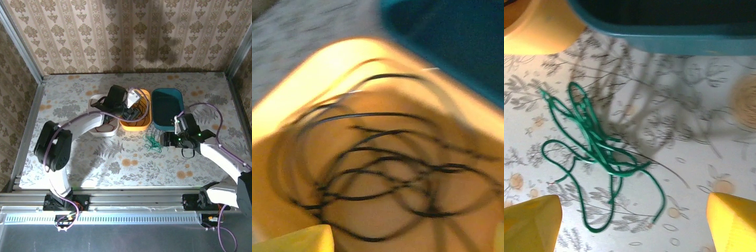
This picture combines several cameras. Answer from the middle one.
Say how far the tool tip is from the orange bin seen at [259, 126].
roughly 18 cm
